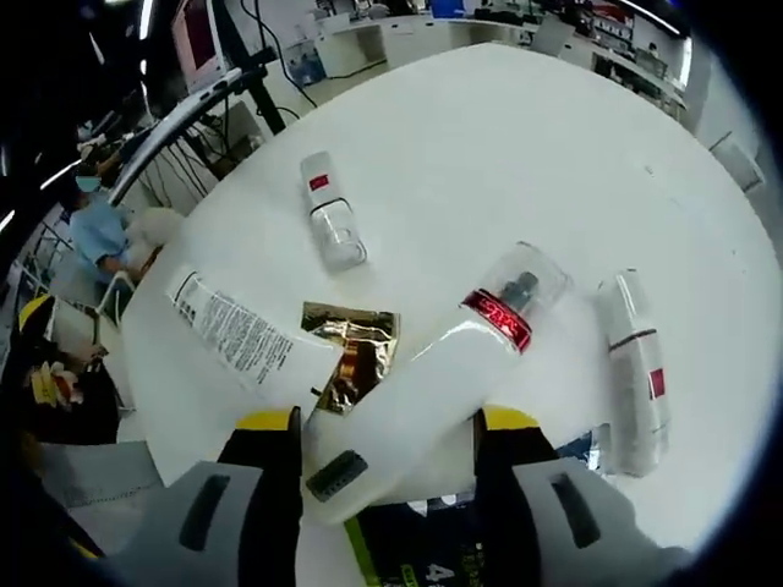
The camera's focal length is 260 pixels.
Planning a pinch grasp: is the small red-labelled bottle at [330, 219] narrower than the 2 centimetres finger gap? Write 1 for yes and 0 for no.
0
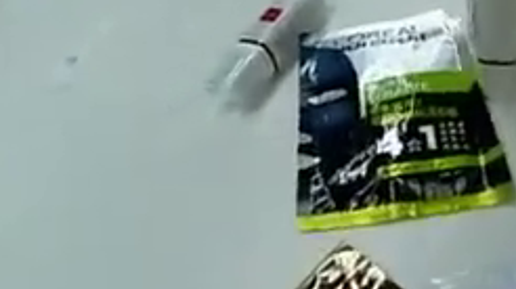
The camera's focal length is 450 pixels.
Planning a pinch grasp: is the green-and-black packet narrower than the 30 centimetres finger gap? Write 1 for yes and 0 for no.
1
